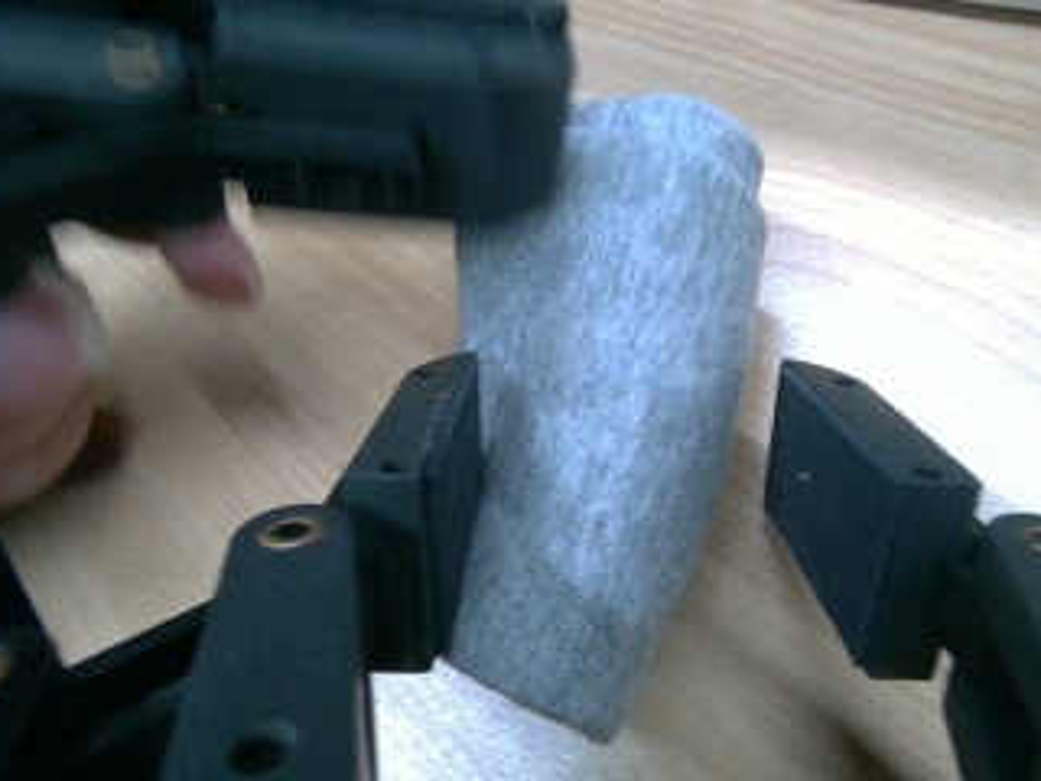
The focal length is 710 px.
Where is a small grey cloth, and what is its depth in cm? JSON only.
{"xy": [606, 281], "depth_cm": 9.3}
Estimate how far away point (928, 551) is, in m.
0.068
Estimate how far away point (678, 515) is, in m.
0.088
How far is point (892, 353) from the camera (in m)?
0.114
